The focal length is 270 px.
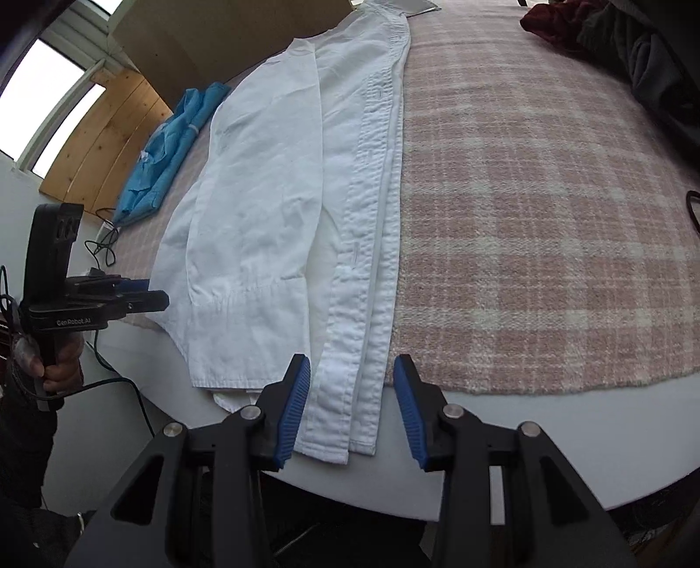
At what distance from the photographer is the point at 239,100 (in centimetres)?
23.8

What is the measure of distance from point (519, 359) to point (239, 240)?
18.5 centimetres

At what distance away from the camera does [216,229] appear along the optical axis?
19.1 cm

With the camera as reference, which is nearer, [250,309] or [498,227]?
[498,227]

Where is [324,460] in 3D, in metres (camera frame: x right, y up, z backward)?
(-0.013, -0.083, -0.115)

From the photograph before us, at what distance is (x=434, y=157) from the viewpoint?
14.7 centimetres

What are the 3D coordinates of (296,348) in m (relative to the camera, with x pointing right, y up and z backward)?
(-0.028, -0.029, -0.137)

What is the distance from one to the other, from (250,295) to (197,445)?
10.7 centimetres

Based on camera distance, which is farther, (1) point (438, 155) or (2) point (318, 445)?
(1) point (438, 155)

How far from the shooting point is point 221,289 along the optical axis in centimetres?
17.3

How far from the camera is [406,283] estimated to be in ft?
0.436

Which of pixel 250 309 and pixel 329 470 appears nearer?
pixel 329 470

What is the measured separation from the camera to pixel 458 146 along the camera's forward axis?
0.142 metres

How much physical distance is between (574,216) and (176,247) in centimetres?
30.9

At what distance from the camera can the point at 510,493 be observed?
0.051 m

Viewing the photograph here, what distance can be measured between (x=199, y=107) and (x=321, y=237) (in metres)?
0.441

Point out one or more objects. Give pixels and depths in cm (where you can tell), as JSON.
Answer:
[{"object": "pink plaid blanket", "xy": [547, 219], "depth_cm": 11.0}, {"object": "pale table", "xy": [569, 437]}, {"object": "button placket", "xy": [372, 245], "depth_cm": 14.1}]

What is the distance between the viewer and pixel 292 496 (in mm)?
122
